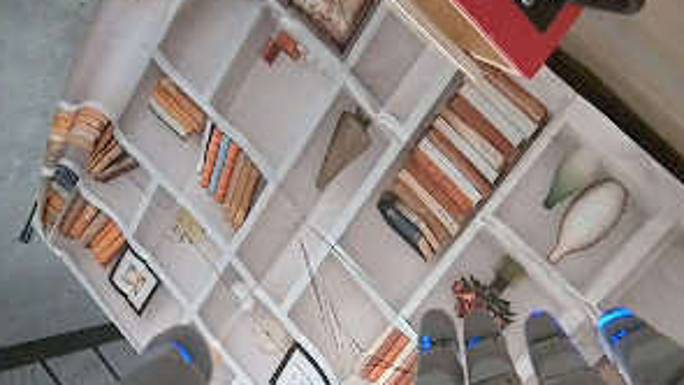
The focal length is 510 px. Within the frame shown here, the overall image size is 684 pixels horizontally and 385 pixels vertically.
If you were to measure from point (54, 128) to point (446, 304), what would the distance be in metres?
0.855

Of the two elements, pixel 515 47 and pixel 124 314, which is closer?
pixel 515 47

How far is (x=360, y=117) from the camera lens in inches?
33.22

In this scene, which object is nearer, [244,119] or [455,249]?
[455,249]

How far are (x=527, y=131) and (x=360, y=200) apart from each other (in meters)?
0.267

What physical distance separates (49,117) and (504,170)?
1108 millimetres

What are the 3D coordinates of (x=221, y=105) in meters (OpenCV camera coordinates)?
(-0.213, -0.134, 0.971)

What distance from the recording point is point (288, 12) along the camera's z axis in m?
0.913

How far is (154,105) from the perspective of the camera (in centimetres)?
102.2

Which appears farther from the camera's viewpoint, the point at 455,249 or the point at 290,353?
the point at 290,353

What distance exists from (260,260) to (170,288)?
218mm

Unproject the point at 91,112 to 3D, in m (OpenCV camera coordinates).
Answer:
(-0.505, -0.138, 1.109)

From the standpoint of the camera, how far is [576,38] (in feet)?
2.049

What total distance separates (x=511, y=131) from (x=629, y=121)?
15.7 centimetres

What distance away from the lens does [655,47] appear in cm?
45.0

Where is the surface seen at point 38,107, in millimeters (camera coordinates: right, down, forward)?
(-702, -168, 1279)

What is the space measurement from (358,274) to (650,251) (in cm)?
41.9

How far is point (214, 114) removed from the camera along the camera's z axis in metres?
0.965

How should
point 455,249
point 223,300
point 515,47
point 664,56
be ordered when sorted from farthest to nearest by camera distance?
point 223,300 > point 455,249 > point 664,56 > point 515,47

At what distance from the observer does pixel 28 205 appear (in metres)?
1.422

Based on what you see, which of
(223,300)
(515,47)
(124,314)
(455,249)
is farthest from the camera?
(124,314)

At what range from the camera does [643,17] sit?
1.369ft

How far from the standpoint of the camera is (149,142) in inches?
40.45
